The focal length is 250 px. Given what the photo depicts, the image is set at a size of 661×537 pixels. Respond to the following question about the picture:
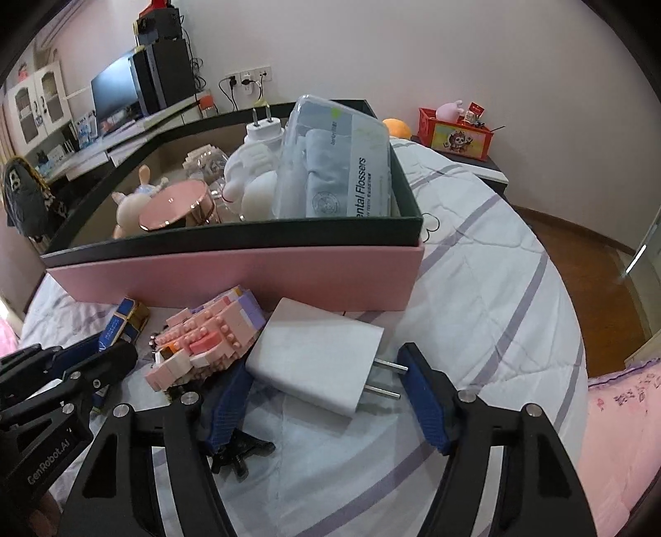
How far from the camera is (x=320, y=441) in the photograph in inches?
3.68

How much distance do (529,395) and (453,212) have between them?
146mm

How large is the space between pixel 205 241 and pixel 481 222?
0.636 feet

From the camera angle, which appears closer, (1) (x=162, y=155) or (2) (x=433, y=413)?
(2) (x=433, y=413)

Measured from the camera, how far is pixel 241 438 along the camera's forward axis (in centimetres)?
8.9

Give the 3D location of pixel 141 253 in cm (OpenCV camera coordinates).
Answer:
(-9.3, -1.5, 10.4)

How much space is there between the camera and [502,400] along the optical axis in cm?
9.4

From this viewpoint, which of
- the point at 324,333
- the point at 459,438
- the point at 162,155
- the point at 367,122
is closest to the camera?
the point at 459,438

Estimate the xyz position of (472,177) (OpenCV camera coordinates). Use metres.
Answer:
(0.156, -0.112, 0.221)

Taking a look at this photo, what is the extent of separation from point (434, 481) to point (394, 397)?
45 millimetres

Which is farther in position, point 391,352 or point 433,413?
point 391,352

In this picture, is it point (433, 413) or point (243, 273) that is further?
point (243, 273)

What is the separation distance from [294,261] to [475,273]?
115mm

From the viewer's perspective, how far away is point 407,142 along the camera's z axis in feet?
0.89

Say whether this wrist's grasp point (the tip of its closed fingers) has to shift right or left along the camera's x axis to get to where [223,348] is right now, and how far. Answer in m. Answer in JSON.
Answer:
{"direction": "left", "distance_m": 0.039}

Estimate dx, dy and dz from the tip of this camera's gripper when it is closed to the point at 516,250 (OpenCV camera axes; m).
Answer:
(0.144, -0.062, 0.024)

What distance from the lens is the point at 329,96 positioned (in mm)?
1007

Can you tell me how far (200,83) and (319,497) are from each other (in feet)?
5.24

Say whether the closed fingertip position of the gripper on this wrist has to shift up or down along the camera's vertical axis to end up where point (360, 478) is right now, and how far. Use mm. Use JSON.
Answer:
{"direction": "down", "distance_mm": 43}

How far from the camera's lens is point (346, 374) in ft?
0.30

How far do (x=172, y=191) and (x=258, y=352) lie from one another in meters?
0.10

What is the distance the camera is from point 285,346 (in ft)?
0.33

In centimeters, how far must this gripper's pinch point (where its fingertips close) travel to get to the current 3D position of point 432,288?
7.0

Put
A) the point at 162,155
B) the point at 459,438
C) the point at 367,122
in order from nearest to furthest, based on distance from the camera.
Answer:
1. the point at 459,438
2. the point at 367,122
3. the point at 162,155

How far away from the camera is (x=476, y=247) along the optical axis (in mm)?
156

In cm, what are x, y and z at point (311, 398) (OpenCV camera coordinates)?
(-0.6, 4.5, 9.3)

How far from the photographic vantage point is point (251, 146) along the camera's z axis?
14.6 centimetres
